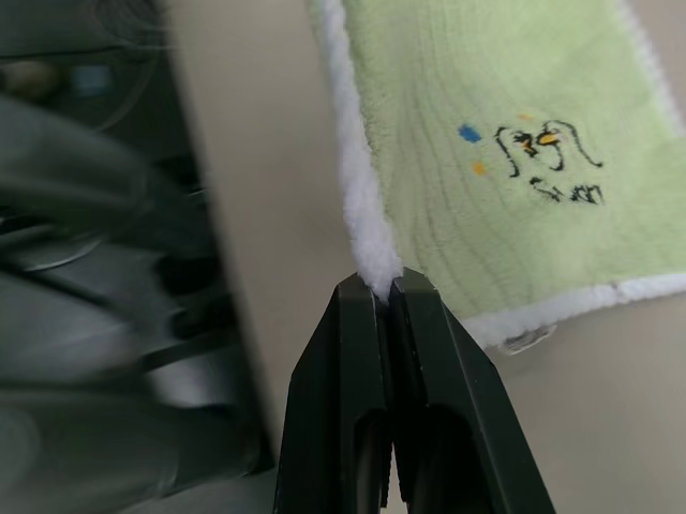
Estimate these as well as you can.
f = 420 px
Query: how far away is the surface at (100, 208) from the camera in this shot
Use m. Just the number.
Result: 0.416
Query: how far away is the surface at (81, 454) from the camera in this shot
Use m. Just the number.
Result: 0.288
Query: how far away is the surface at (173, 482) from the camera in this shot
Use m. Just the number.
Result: 0.351
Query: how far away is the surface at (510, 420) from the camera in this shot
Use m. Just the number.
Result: 0.060
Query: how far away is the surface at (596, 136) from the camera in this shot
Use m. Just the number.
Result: 0.183
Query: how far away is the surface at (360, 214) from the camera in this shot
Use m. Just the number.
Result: 0.092
